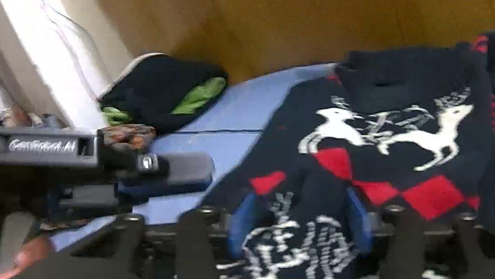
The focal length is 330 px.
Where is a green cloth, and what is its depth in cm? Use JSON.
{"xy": [205, 92], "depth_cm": 57.1}
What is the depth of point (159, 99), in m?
0.54
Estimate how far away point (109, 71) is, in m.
0.78
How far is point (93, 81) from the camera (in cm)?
79.1
